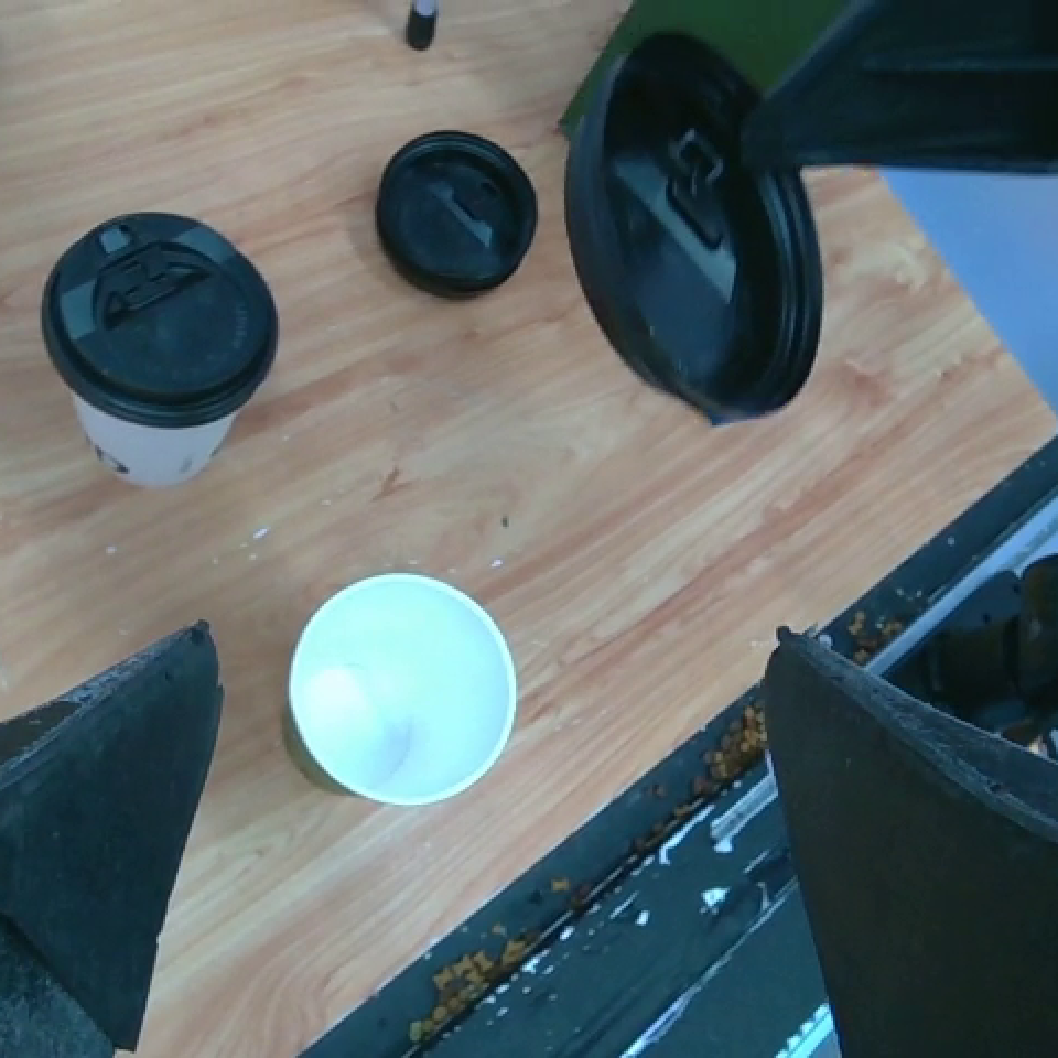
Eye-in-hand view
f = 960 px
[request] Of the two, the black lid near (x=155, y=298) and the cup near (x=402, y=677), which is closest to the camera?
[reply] The black lid
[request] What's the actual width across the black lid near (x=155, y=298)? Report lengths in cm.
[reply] Around 8.6 centimetres
